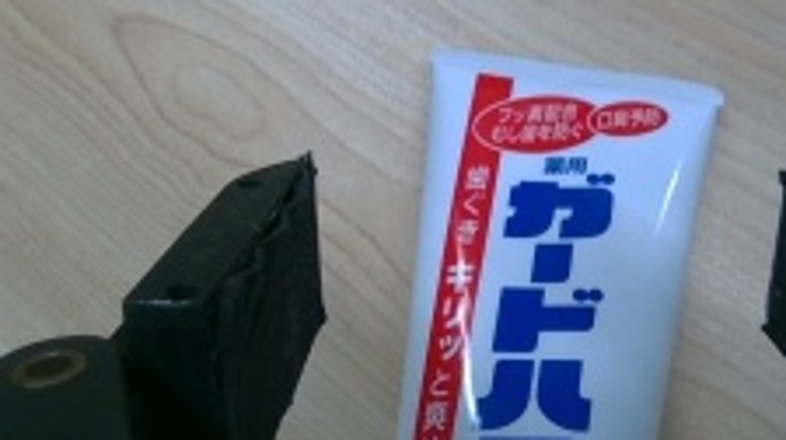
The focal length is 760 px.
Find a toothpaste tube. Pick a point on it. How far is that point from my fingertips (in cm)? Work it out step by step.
Where the fingertips would meet: pixel (540, 204), depth ~ 11.2 cm
Toothpaste tube: pixel (567, 144), depth ~ 14.9 cm
Ahead = object depth - fingertip depth = 14.9 - 11.2 = 3.7 cm
Right of the fingertips ~ 0.8 cm
Down from the fingertips ~ -0.9 cm
Total distance = sqrt(ahead**2 + right**2 + down**2) = sqrt(3.7**2 + 0.8**2 + (-0.9)**2) = 3.9 cm
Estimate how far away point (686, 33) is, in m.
0.17
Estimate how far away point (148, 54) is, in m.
0.17
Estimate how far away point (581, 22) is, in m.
0.17
